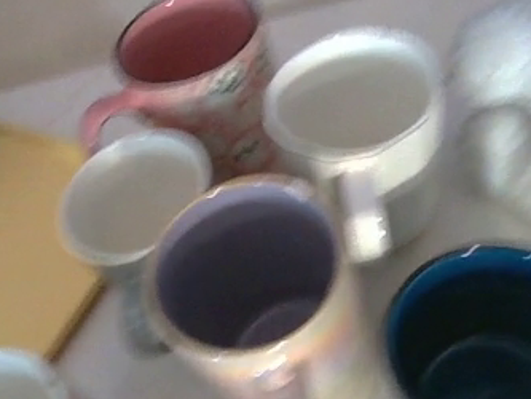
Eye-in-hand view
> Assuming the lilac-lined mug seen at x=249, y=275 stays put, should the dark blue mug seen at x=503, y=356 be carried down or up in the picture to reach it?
up
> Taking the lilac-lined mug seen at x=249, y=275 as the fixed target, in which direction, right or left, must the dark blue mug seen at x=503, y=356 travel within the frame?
left
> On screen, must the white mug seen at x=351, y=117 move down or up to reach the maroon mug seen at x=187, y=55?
up
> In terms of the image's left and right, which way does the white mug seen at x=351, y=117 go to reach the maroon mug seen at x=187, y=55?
left
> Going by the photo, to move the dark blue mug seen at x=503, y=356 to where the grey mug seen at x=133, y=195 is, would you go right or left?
left
